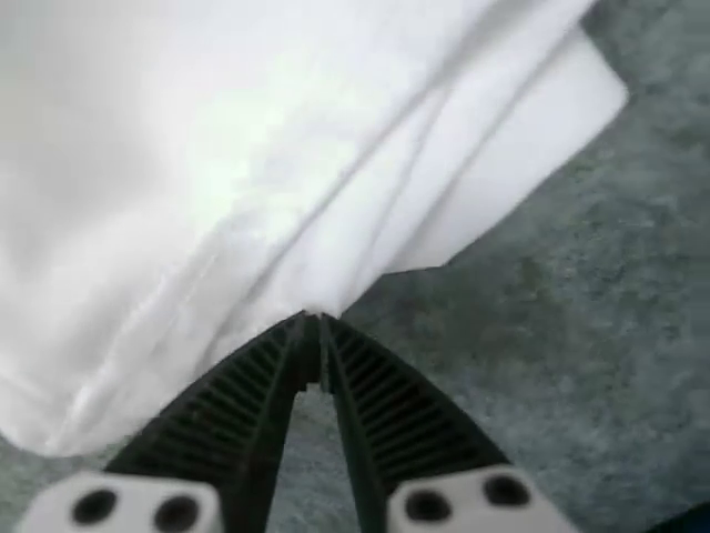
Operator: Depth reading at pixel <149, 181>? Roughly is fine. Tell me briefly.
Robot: Estimated at 12 centimetres.
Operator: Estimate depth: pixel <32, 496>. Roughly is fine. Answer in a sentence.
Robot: It's 18 centimetres away.
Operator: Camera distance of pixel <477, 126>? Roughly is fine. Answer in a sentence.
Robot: That's 10 centimetres.
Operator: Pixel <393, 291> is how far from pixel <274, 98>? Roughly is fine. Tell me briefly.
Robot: Around 5 centimetres, point to point.
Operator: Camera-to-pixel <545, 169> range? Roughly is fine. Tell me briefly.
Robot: Roughly 11 centimetres from the viewpoint.
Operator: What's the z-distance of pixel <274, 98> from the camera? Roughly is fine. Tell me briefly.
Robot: 11 centimetres from the camera.
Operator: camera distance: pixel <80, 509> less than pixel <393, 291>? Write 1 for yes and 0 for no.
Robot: 1
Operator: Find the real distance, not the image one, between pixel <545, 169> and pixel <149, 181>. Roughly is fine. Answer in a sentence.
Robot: I'd say 9 centimetres.
